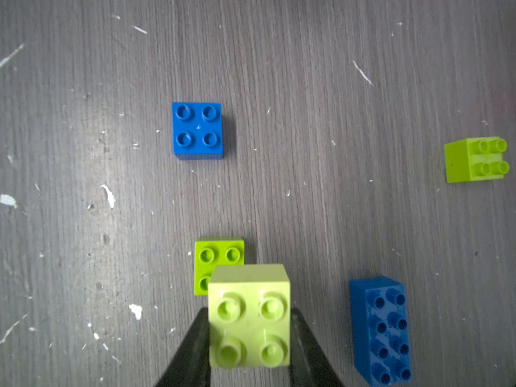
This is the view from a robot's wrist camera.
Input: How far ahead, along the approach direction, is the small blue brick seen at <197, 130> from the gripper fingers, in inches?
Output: 3.1 inches
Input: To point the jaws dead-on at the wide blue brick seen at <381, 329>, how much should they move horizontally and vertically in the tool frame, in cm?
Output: right 8.6 centimeters and down 5.8 centimeters
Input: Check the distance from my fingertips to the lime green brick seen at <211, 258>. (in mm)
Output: 53 millimeters
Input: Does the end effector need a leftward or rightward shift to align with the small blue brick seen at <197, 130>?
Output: left
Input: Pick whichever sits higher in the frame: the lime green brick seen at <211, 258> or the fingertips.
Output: the lime green brick seen at <211, 258>
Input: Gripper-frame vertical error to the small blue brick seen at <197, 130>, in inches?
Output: up 2.4 inches
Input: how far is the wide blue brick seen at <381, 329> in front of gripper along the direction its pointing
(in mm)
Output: 34 millimeters
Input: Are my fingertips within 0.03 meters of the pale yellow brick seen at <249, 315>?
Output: yes
